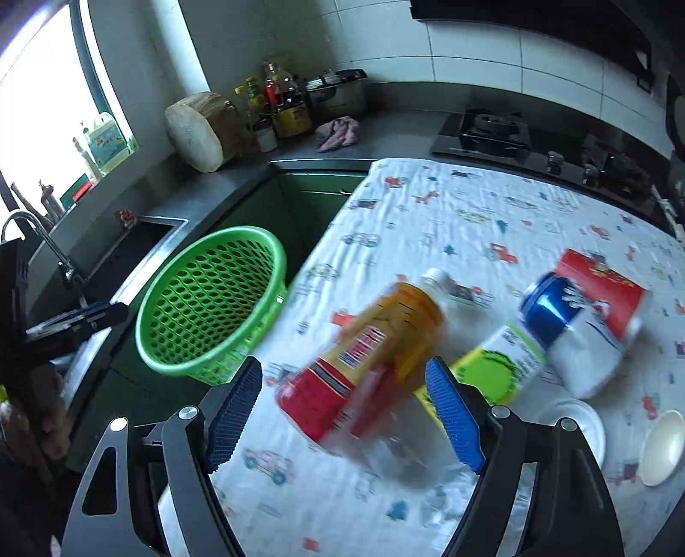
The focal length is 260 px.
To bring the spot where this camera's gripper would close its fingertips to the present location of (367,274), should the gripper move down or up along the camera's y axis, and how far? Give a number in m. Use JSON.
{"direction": "up", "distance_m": 0.057}

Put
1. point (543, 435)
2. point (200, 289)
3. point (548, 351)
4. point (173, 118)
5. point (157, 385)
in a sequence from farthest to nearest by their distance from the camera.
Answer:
point (173, 118) > point (157, 385) > point (200, 289) > point (548, 351) > point (543, 435)

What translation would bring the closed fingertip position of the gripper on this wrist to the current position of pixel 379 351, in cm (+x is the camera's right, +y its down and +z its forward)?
(2.5, 0.5, 4.8)

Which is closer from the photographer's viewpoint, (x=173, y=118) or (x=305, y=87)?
(x=173, y=118)

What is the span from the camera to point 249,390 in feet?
0.30

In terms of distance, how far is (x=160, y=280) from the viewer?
1.277ft

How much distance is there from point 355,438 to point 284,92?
913mm

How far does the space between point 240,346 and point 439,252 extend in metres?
0.26

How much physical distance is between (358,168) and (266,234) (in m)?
0.33

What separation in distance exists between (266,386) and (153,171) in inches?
39.93

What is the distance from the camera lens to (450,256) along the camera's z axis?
300mm

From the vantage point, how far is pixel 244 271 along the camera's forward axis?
1.580 ft

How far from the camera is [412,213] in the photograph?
1.204ft

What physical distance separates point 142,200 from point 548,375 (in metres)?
1.20

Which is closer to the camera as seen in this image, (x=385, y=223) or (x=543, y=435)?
(x=543, y=435)

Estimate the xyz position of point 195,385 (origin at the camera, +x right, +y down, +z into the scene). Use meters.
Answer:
(-0.408, 0.262, 0.624)

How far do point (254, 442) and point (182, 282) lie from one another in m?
0.34

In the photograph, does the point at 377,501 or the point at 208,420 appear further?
the point at 377,501

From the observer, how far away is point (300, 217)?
0.82m

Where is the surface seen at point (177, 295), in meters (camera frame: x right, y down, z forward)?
(-0.305, 0.007, 0.421)

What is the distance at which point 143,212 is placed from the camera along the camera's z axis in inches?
30.10

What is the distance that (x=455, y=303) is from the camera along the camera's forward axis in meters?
0.26

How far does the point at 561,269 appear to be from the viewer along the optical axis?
196mm

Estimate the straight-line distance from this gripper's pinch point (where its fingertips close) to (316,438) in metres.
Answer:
0.06

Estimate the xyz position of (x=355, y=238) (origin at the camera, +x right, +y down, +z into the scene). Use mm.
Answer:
(19, -72, 354)

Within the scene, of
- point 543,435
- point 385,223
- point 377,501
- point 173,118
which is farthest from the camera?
point 173,118

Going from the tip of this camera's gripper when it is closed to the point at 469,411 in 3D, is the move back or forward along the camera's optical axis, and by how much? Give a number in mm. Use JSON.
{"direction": "back", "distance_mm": 58}
